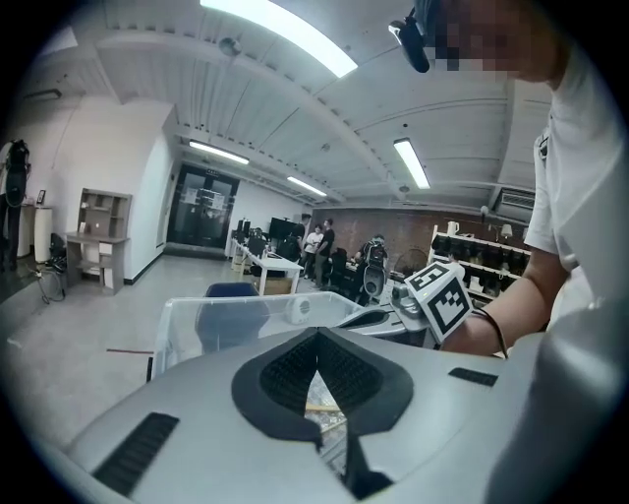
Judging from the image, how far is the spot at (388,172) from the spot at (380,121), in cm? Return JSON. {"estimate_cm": 134}
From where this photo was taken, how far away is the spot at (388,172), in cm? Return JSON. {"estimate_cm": 267}
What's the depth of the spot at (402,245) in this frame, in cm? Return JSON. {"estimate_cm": 333}
